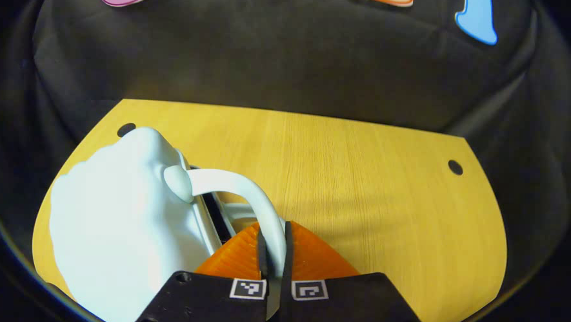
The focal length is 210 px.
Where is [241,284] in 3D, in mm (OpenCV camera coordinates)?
(-18, 60, 72)

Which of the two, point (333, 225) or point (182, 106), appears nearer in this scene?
point (333, 225)

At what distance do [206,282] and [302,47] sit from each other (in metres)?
0.415

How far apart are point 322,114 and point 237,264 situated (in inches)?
17.72

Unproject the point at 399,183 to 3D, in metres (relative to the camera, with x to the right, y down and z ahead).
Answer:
(0.232, 0.057, 0.374)

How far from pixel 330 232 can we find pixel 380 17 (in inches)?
17.26

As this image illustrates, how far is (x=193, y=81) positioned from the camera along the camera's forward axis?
427 mm

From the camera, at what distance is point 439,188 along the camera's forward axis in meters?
0.371

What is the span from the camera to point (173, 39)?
12.83 inches

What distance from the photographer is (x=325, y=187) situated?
359 millimetres

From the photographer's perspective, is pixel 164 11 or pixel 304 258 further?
pixel 164 11

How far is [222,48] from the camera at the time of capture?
350mm

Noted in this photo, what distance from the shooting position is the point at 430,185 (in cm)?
37.4

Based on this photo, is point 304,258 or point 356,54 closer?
point 304,258

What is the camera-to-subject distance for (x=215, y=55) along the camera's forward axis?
36.5cm

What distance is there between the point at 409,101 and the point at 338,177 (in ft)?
0.952

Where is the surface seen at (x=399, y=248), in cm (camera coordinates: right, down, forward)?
(19.0, 17.2, 28.1)

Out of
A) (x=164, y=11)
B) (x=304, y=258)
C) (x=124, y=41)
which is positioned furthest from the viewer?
(x=124, y=41)

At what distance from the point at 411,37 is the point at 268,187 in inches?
17.16

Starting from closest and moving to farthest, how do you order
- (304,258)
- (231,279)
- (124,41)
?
1. (231,279)
2. (304,258)
3. (124,41)

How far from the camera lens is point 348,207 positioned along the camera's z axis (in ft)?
1.094

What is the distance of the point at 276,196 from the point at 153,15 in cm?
49.7

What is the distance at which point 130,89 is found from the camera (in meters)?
0.452
